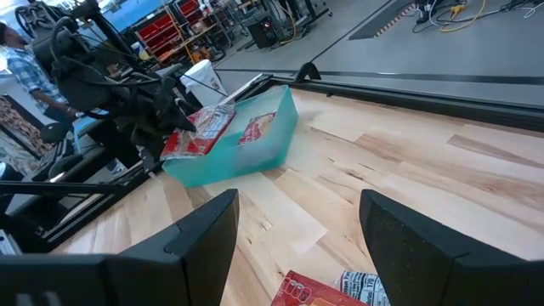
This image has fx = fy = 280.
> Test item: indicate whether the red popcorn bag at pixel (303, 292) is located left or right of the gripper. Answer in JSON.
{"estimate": "right"}
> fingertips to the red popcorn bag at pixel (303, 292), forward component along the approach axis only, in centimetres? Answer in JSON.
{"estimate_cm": 9.3}
